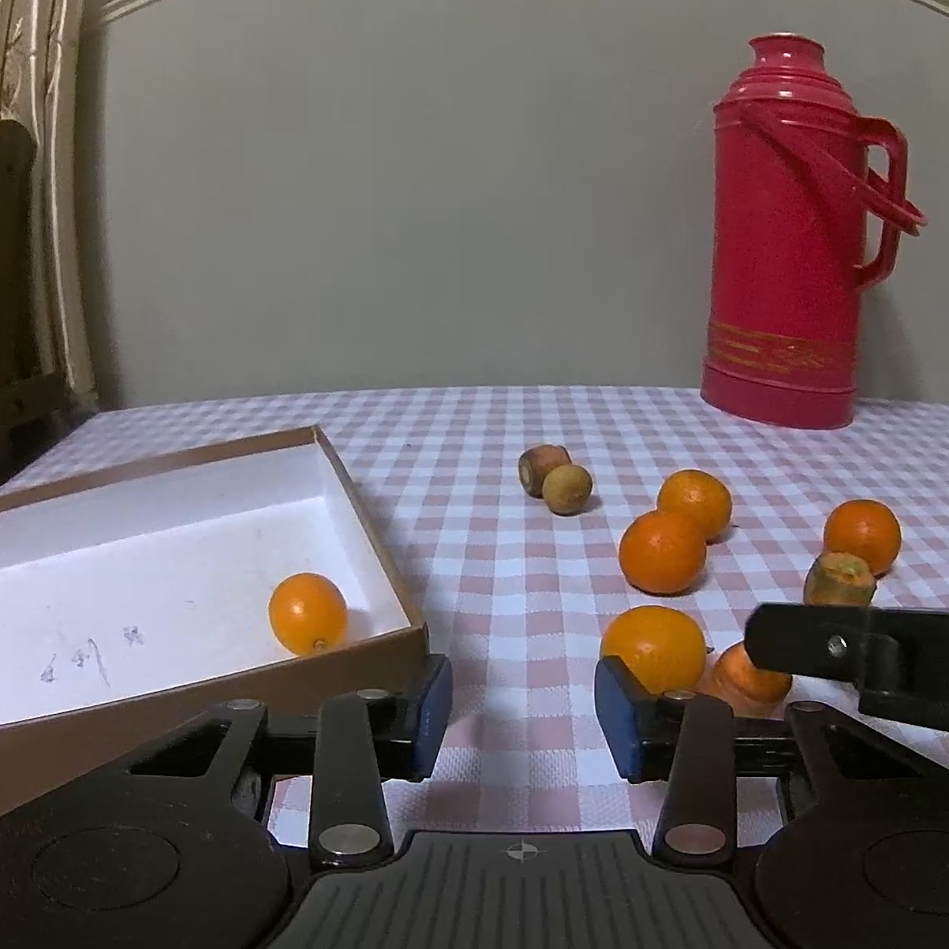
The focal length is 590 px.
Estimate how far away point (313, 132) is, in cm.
47.8
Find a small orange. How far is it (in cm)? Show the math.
Location: (661, 546)
Opposite edges: (619, 548), (705, 557)
Apparent span = √((705 − 619)² + (557 − 548)²) = 86 px
Actual span ≈ 3.7 cm
Distance from the camera = focal length × actual span / apparent span = 590 × 3.7 / 86 = 25.4 cm
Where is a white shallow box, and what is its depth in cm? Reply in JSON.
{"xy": [65, 621], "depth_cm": 21.6}
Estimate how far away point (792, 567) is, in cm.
26.8
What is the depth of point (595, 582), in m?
0.262
